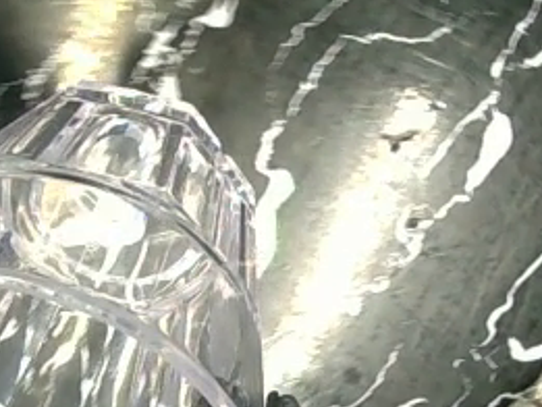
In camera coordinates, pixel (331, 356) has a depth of 292 mm.
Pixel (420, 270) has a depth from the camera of 281 mm.
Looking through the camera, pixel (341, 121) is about 265 mm away.
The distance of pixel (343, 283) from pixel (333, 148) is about 48 mm.
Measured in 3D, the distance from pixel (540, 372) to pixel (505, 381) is 13 mm.
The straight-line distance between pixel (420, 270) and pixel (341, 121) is 60 mm.
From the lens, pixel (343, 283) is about 283 mm away.
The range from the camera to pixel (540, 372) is 293 mm.
